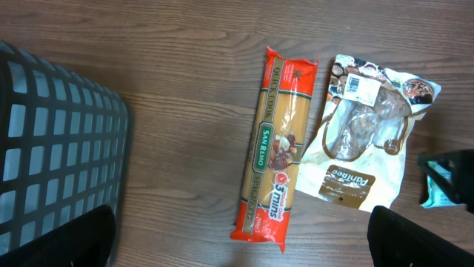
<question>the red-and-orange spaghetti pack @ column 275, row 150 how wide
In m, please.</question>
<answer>Approximately 0.083 m.</answer>
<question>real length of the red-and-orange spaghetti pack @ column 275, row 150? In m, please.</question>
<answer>Approximately 0.287 m.</answer>
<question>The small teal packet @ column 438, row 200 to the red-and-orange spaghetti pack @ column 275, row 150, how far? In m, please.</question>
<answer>Approximately 0.267 m.</answer>
